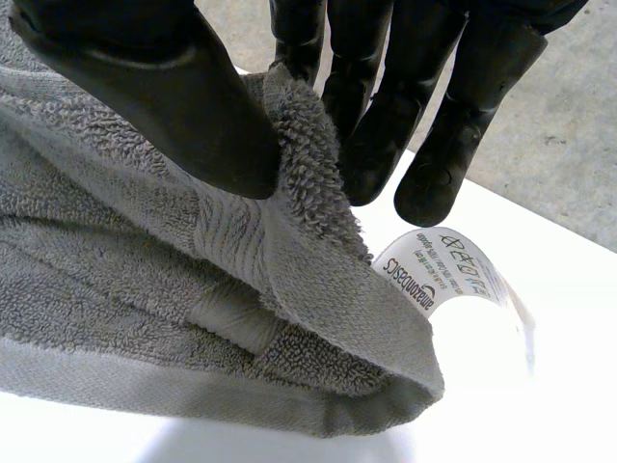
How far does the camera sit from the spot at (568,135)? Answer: 547 millimetres.
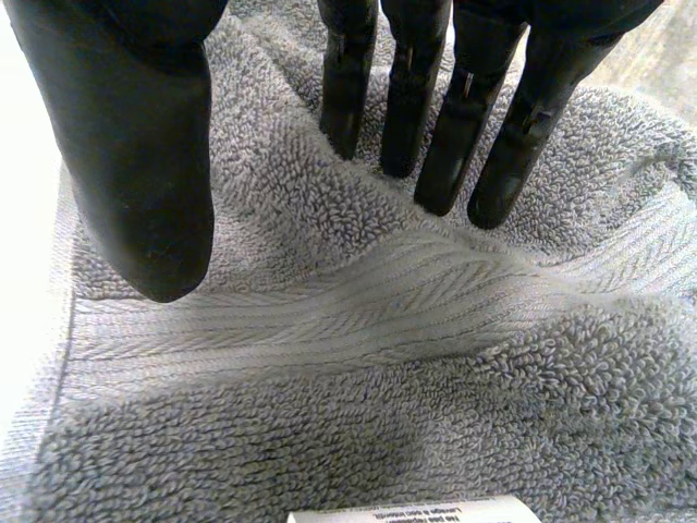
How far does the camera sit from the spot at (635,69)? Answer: 597 millimetres.
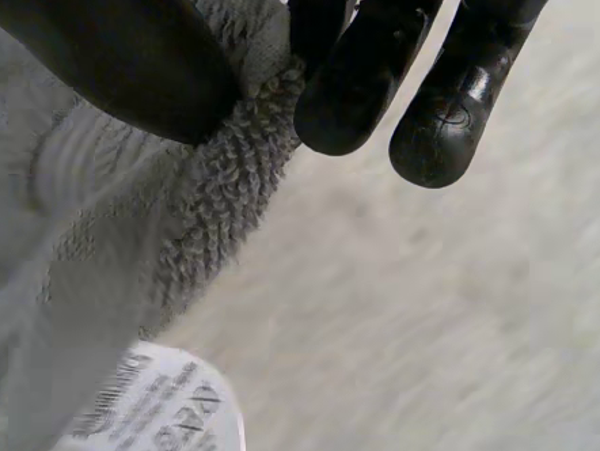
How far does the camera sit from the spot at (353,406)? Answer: 504 millimetres.
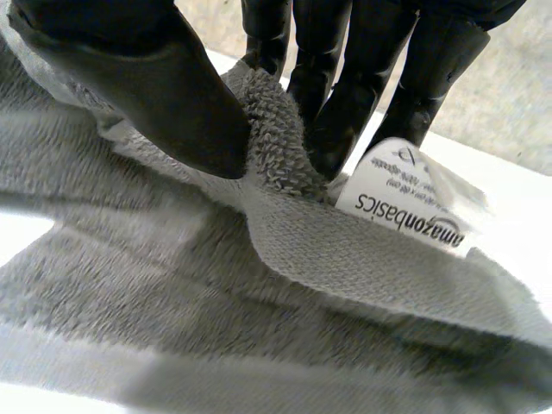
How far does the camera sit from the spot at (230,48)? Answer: 715 millimetres.
